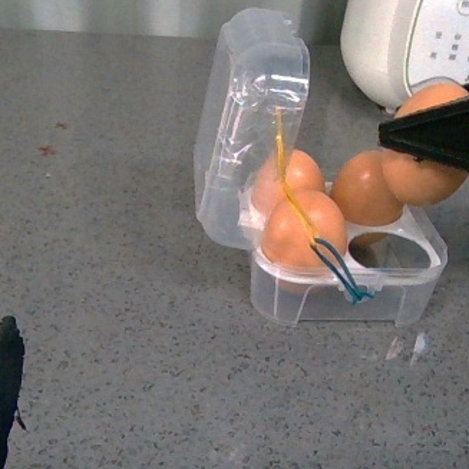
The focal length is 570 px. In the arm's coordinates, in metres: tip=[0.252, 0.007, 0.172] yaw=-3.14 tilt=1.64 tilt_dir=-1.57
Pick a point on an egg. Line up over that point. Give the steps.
Egg: pixel (286, 241)
Where the gripper would land: below the picture
Offset right in the picture ≈ 0.032 m
Offset up in the picture ≈ 0.157 m
Picture right, in the arm's axes = (cos(yaw), sin(yaw)) = (cos(-3.14), sin(-3.14)) = (-1.000, -0.002)
Picture up, in the arm's axes = (-sin(yaw), cos(yaw)) = (0.002, -1.000)
Move = offset right * picture right + offset up * picture up = 0.032 * (-1.000, -0.002) + 0.157 * (0.002, -1.000) = (-0.032, -0.157) m
Goal = tip + move = (0.252, 0.007) + (-0.032, -0.157) = (0.220, -0.150) m
Distance to move = sqrt((-0.032)^2 + (-0.157)^2) = 0.160 m
Lined up before moving (within 0.02 m)? 0.160 >= 0.02, so no
